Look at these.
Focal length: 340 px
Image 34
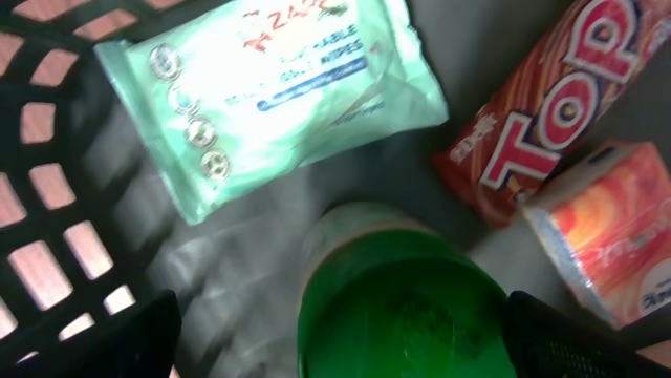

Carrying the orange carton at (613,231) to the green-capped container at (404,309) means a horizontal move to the left in the frame.
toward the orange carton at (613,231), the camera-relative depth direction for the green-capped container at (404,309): farther
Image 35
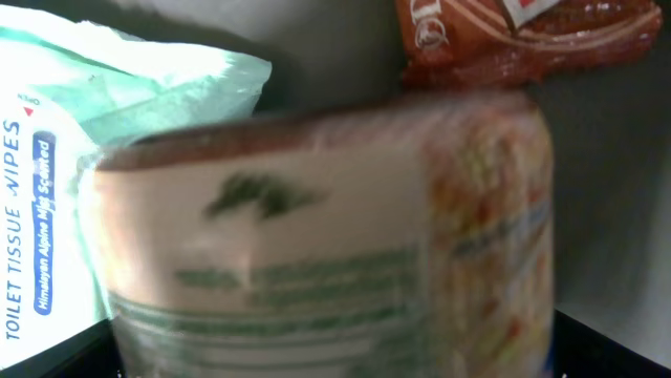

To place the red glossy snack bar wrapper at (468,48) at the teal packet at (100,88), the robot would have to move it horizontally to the left in the image.
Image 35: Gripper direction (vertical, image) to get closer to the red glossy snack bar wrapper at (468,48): up.
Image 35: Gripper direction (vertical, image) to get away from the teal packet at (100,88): down.
